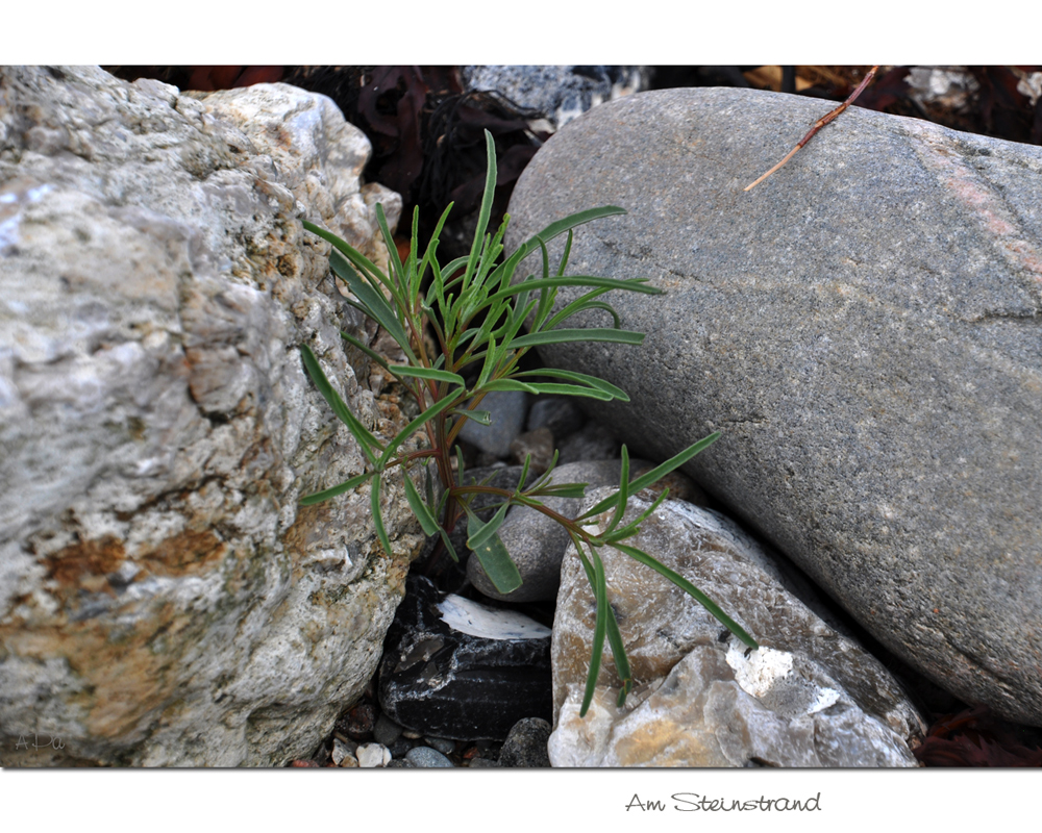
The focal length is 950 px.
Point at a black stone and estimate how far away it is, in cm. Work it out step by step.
Location: (459, 673)
Endpoints: (386, 644), (550, 712)
Apparent span = sqrt((550 - 386)^2 + (712 - 644)^2) = 178 px
Actual span: about 6.5 cm
Depth = focal length * actual span / apparent span = 950 * 6.5 / 178 = 34.7 cm
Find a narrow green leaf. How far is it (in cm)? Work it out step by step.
Location: (597, 626)
Endpoints: (585, 715), (595, 553)
Apparent span = sqrt((595 - 585)^2 + (715 - 553)^2) = 162 px
Actual span: about 5.0 cm
Depth = focal length * actual span / apparent span = 950 * 5.0 / 162 = 29.3 cm
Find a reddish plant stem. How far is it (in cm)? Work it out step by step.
Location: (820, 125)
Endpoints: (745, 190), (878, 68)
Apparent span = sqrt((878 - 745)^2 + (190 - 68)^2) = 180 px
Actual span: about 7.3 cm
Depth = focal length * actual span / apparent span = 950 * 7.3 / 180 = 38.5 cm
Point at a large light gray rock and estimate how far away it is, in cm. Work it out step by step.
Location: (715, 666)
Endpoints: (559, 604), (921, 735)
Apparent span = sqrt((921 - 559)^2 + (735 - 604)^2) = 385 px
Actual span: about 13.1 cm
Depth = focal length * actual span / apparent span = 950 * 13.1 / 385 = 32.3 cm
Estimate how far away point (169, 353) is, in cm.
27.0
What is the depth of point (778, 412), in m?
0.355
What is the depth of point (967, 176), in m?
0.362
